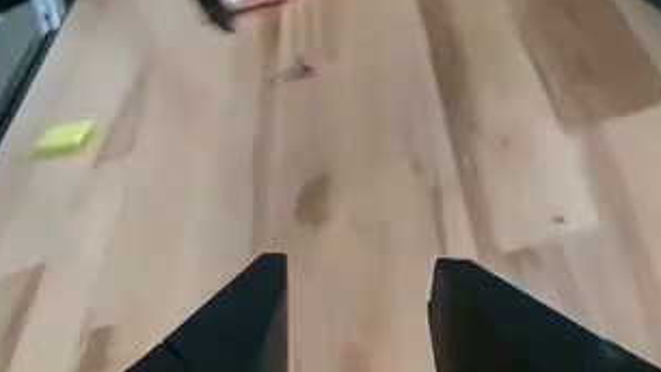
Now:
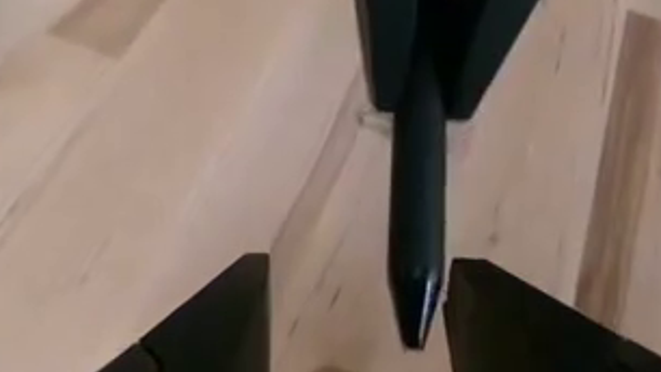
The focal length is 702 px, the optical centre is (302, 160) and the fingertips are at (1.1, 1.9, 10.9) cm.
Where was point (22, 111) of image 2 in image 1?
[94, 205]
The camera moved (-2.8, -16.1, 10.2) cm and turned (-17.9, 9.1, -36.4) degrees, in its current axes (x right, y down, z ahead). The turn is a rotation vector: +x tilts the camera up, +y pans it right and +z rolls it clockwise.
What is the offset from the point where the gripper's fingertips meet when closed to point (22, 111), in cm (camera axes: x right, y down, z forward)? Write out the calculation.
Same point in image 1: (94, 205)
Lens distortion: small
Without the rotation = (94, 205) rotated by (17.9, -9.1, 36.4) degrees = (45, -197)
Shift in y = -197 - 111 = -308 px
Pixels from centre = -197 - 160 = -357 px
Depth = (focal length × move down - pixels from centre × move ahead) / shift = (702 × (-16.1) - (-357) × 10.2) / (-308) = (-11302.2 - (-3641.4)) / (-308) = -7660.8 / (-308) = 24.9 cm
Right of the camera = (x - centre x) × depth / focal length = (22 - 302) × 24.9 / 702 = -9.9 cm
Down from the camera = (y - centre y) × depth / focal length = (111 - 160) × 24.9 / 702 = -1.7 cm
Offset = (right, down, depth) - fingertips = (-9.9, -1.7, 24.9) - (1.1, 1.9, 10.9) = (-11.0, -3.6, 14.0) cm
Between the fingers? no
